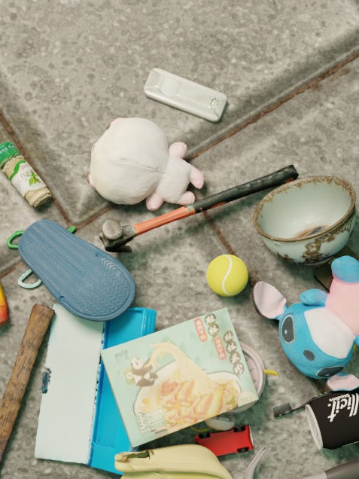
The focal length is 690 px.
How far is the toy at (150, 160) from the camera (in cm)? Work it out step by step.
Opposite edges: (87, 175), (203, 175)
Actual size across the line of sight ≈ 18.1 cm
Apparent size = 203 - 87 = 116 px
Distance = focal length * actual size / apparent size = 690 * 18.1 / 116 = 107.7 cm
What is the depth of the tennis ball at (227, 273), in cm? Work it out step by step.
Opposite edges: (205, 275), (248, 275)
Actual size across the line of sight ≈ 6.7 cm
Apparent size = 248 - 205 = 43 px
Distance = focal length * actual size / apparent size = 690 * 6.7 / 43 = 107.5 cm
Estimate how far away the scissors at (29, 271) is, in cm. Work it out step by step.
Opposite edges: (13, 232), (75, 232)
Actual size across the line of sight ≈ 9.7 cm
Apparent size = 75 - 13 = 62 px
Distance = focal length * actual size / apparent size = 690 * 9.7 / 62 = 108.0 cm
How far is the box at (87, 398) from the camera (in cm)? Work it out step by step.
Opposite edges: (135, 307), (107, 472)
Actual size across the line of sight ≈ 25.4 cm
Apparent size = sqrt((135 - 107)^2 + (472 - 307)^2) = 167 px
Distance = focal length * actual size / apparent size = 690 * 25.4 / 167 = 104.9 cm
